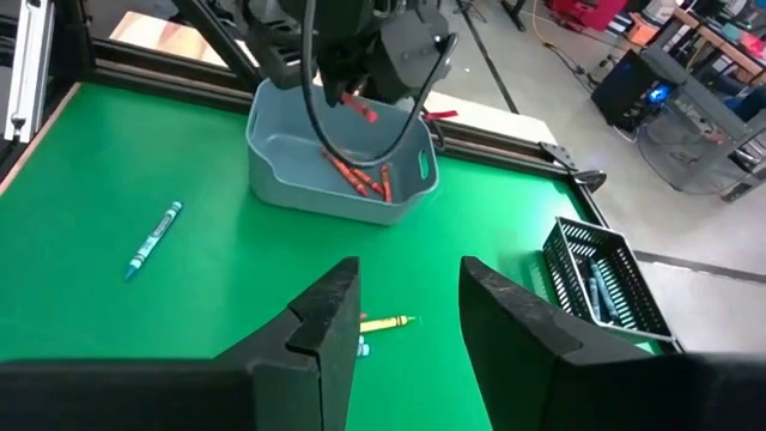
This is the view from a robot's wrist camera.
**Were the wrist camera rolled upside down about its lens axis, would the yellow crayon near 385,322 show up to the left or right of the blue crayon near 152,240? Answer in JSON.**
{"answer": "left"}

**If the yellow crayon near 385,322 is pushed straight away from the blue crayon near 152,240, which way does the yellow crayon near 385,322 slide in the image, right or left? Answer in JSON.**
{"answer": "right"}

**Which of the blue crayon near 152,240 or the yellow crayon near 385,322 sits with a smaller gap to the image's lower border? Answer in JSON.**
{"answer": "the yellow crayon"}

